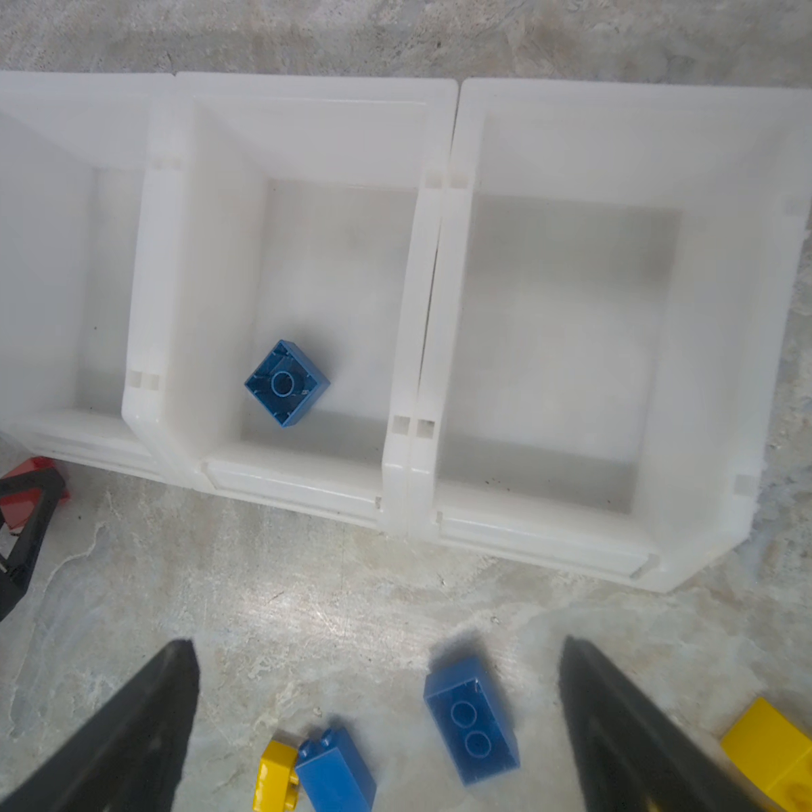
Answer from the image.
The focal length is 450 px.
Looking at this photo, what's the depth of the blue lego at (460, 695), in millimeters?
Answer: 237 mm.
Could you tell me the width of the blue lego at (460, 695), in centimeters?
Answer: 3.5 cm.
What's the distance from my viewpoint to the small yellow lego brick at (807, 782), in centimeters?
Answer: 20.5 cm.
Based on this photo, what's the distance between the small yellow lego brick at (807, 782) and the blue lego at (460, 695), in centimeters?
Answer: 15.6 cm.
